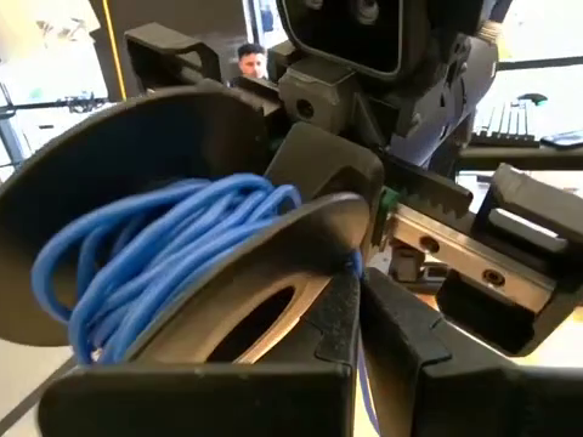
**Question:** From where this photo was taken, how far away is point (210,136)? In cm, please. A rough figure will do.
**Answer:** 10 centimeters

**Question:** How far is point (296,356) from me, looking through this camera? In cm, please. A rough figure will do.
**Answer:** 6 centimeters

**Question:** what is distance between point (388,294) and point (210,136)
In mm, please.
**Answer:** 59 millimeters

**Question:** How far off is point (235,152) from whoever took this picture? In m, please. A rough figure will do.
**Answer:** 0.11 meters

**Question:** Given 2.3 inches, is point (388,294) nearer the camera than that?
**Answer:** No

